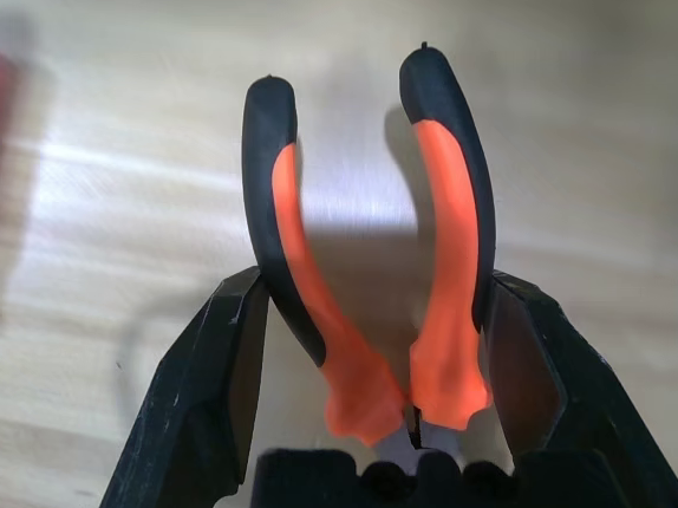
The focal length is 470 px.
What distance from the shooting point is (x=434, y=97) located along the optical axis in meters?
0.11

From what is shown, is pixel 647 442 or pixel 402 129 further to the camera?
pixel 402 129

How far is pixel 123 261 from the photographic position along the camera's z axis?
13.6 cm

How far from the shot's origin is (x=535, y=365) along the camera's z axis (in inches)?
3.50

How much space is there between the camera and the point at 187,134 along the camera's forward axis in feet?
0.45

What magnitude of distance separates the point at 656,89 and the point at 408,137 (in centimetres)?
7.2

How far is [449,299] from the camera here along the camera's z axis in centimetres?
11.3

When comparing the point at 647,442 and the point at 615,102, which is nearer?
the point at 647,442

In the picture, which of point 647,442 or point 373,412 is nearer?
point 647,442

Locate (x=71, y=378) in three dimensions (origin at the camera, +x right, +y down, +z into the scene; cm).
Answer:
(-7.8, 3.6, 13.4)

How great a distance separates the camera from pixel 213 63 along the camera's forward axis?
139 millimetres

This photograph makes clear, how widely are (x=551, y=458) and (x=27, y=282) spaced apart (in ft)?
0.47

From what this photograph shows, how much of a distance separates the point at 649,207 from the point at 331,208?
0.09 m

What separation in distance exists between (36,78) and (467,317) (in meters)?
0.14

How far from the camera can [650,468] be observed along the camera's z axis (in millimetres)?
66

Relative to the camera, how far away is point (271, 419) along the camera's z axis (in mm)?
136

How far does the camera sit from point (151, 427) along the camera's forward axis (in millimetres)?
70

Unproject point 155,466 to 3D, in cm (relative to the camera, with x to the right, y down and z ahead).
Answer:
(-2.6, 3.0, 6.4)

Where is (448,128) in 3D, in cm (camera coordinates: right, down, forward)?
(2.5, -2.9, 10.7)

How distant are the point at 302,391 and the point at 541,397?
7.1 centimetres

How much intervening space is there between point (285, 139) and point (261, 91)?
0.039 ft
